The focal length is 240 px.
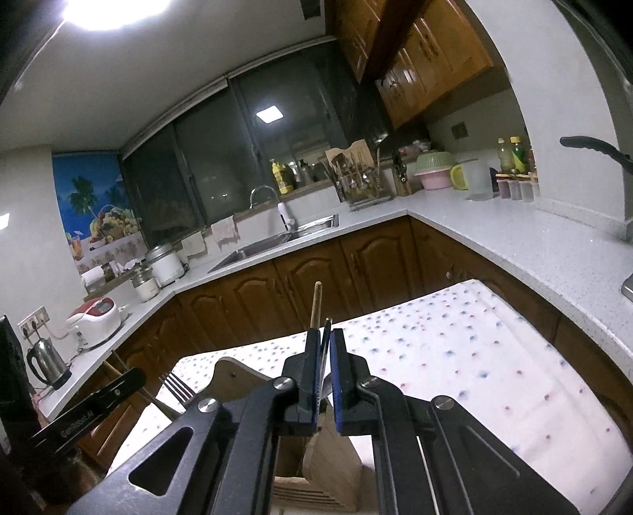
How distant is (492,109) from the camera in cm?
73.0

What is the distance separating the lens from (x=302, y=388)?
0.242 ft

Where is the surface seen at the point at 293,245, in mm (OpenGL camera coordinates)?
(-136, 133, -1185)

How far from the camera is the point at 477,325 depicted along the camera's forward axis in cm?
33.4

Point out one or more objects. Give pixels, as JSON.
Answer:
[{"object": "fork", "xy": [176, 386]}, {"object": "kettle", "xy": [48, 363]}, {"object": "wooden chopstick", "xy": [315, 305]}, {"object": "metal spoon handle", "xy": [326, 337]}]

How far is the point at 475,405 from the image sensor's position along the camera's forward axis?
0.21 meters

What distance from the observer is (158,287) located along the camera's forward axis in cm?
145.6

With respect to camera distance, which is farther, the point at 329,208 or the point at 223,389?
the point at 329,208

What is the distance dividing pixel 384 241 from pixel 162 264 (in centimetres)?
149.0

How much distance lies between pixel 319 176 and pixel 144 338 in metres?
1.51

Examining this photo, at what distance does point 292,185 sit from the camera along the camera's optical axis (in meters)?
1.62

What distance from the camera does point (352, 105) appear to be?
59.47 inches

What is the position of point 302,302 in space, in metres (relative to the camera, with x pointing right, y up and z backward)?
(-0.102, -0.162, -1.288)

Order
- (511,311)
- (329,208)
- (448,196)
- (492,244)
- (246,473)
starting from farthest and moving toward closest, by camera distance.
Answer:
1. (329,208)
2. (448,196)
3. (492,244)
4. (511,311)
5. (246,473)

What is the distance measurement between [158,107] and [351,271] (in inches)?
82.47

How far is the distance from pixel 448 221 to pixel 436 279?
1.075 feet

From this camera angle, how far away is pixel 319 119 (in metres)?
1.57

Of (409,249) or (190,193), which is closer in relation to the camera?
(409,249)
